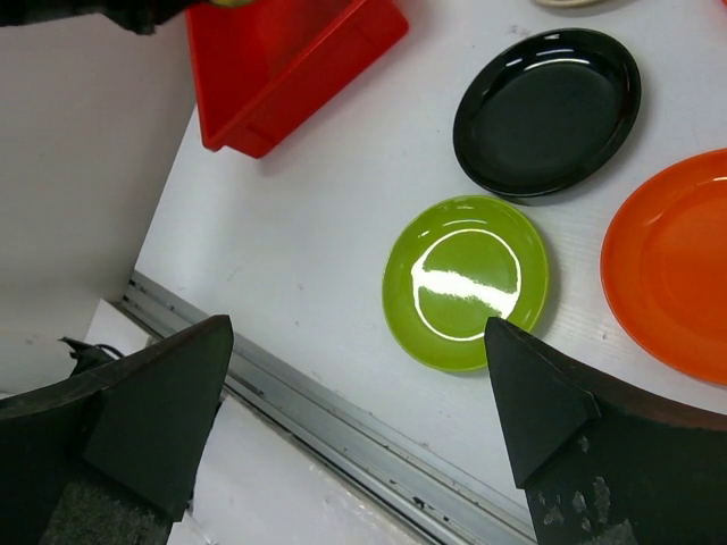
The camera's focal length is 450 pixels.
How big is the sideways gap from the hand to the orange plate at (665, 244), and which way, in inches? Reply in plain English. Roughly 8.1 in right.
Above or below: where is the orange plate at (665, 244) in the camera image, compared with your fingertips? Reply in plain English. In the camera image, the orange plate at (665, 244) is above the fingertips.
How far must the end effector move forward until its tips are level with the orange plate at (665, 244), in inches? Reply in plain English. Something like 5.0 in.
